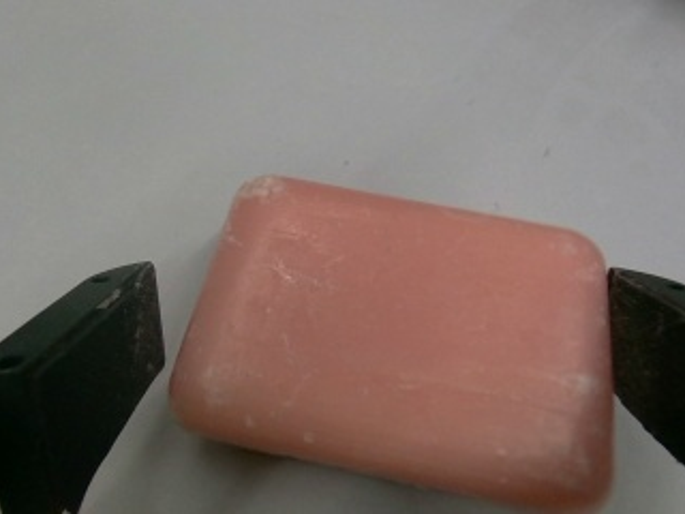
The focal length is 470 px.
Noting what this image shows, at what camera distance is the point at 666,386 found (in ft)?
0.250

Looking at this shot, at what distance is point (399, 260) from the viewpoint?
8.3cm

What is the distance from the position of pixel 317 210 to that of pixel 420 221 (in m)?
0.022

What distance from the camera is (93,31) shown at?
0.506ft

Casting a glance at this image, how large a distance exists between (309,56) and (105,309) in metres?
0.112

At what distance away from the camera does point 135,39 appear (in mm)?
153

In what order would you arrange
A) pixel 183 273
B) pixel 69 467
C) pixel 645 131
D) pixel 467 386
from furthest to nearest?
1. pixel 645 131
2. pixel 183 273
3. pixel 467 386
4. pixel 69 467

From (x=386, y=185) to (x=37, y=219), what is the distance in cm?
9.6

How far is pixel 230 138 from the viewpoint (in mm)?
137

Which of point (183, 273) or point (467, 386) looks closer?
point (467, 386)

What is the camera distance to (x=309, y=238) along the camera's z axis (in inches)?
3.77

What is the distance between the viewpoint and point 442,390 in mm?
84

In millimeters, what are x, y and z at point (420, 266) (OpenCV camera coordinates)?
(14, 2, 84)

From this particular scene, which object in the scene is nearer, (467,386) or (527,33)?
(467,386)

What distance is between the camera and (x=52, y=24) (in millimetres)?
155

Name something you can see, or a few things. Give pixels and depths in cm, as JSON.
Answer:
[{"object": "pink soap bar", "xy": [401, 348], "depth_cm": 8.7}, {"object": "white tabletop", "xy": [90, 118], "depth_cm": 13.8}]

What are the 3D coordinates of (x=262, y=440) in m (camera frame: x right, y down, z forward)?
(-0.014, 0.033, 0.083)

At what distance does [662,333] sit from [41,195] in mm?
147
